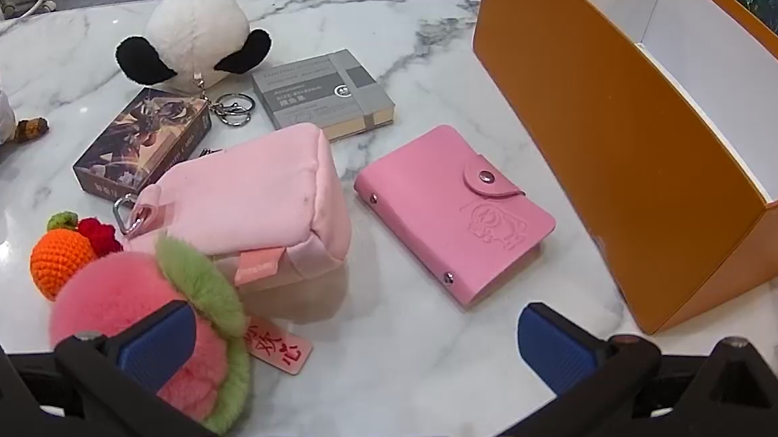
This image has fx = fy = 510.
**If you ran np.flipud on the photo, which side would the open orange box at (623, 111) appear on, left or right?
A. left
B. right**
B. right

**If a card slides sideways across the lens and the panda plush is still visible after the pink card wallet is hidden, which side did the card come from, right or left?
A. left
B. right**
B. right

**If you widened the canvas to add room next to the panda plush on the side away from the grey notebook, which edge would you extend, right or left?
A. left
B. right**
A. left

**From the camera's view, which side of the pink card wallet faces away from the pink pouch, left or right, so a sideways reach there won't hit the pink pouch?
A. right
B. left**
A. right

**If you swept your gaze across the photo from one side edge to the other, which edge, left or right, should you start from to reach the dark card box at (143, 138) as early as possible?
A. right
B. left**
B. left

